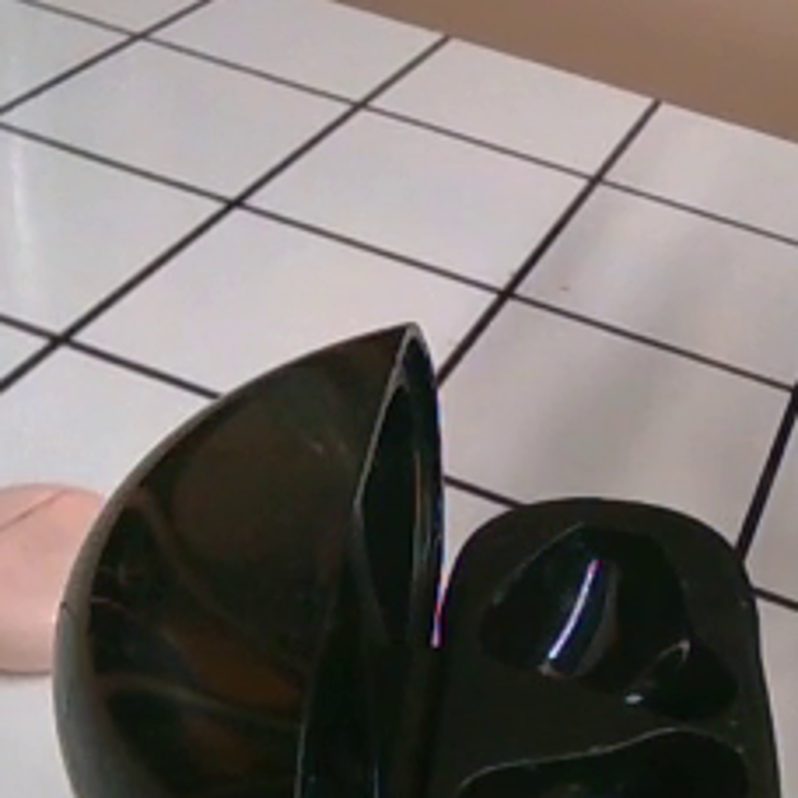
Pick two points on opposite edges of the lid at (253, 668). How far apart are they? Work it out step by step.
True size ≈ 2.0 cm
Opposite edges: (59, 648), (424, 687)
Apparent size = √((424 − 59)² + (687 − 648)²) = 367 px
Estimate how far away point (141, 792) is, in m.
0.065
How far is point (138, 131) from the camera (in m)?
0.501
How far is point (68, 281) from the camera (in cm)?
41.8
